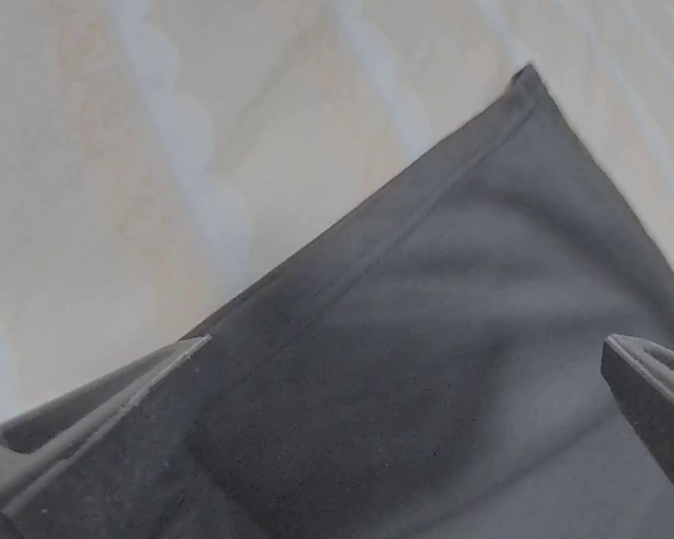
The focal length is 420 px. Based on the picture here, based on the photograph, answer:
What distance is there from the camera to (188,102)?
0.125m

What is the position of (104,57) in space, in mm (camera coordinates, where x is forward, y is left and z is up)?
(117, 78, 62)

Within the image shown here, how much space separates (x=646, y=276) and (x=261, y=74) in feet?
0.648

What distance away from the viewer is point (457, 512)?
5.43 inches

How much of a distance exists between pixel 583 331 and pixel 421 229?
8.6cm

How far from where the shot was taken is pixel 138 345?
0.118m

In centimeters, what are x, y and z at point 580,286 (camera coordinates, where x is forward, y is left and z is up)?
(16.4, -10.1, -1.2)

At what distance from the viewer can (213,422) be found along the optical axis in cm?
12.0

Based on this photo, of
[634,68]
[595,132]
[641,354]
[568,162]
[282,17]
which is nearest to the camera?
[641,354]

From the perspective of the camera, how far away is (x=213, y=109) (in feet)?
0.420

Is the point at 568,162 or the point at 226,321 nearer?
the point at 226,321

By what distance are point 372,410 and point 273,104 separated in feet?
0.338

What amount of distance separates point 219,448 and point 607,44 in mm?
284

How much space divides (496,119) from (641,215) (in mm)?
109

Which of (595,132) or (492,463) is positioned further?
(595,132)

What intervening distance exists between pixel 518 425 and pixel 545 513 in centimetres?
4.2

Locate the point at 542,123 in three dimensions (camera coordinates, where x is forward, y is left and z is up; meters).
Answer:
(0.162, -0.090, 0.061)

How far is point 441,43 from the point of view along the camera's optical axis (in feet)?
0.520

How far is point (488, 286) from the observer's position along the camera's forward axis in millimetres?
150

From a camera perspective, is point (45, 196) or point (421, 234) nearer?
point (45, 196)

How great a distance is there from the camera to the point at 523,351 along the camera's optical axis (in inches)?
5.97

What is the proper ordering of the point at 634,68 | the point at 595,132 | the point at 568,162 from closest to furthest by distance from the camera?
the point at 568,162 < the point at 595,132 < the point at 634,68

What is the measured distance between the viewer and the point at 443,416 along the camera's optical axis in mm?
140
